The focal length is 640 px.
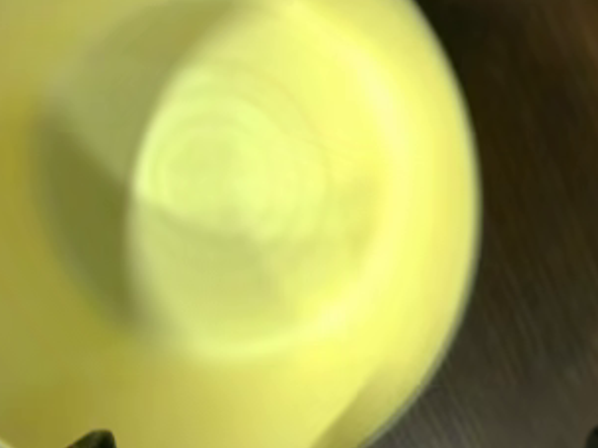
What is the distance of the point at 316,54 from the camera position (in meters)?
0.153

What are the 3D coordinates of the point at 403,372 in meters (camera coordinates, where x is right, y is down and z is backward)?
(0.021, 0.029, -0.125)

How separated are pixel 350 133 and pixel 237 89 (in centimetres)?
2.9

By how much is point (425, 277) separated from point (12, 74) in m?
0.105

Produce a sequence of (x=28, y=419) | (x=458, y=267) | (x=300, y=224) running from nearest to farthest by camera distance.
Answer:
(x=458, y=267) < (x=28, y=419) < (x=300, y=224)

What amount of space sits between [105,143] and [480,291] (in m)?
0.102

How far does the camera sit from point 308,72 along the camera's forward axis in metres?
0.155

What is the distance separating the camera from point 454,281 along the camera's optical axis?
4.55 inches

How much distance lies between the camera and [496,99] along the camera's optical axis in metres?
0.151

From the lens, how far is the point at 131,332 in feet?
0.556

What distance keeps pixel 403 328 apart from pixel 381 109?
0.052 metres

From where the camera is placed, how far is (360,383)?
0.139 m

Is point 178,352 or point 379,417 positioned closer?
point 379,417

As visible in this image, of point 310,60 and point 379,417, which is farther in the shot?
point 310,60

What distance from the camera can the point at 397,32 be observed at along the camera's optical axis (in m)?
0.115

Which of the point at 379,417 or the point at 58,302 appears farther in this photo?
the point at 58,302

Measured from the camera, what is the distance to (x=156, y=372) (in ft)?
0.535

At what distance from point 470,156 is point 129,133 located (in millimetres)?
92

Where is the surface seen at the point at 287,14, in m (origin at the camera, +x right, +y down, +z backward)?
(-0.002, -0.049, -0.151)

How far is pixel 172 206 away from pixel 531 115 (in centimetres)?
9.2

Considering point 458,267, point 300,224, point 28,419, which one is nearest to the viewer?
point 458,267

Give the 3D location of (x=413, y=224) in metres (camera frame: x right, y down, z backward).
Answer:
(0.027, 0.000, -0.148)

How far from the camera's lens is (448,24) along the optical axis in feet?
0.492
